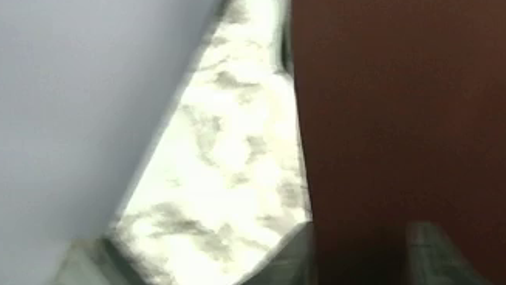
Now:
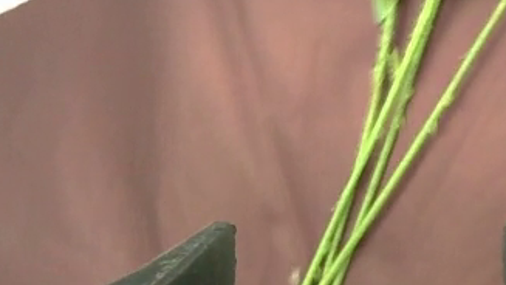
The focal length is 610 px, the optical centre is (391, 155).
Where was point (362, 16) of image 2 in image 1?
out of view
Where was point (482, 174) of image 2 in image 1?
out of view
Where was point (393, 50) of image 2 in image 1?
out of view
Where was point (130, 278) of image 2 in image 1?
on the gripper
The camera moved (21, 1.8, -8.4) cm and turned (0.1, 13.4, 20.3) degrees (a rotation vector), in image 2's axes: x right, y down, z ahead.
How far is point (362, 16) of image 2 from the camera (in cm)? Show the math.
Match in image 1: out of view, so can't triangulate
Depth ≈ 37.4 cm
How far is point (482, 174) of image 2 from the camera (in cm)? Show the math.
Match in image 1: out of view, so can't triangulate
Depth ≈ 35.0 cm
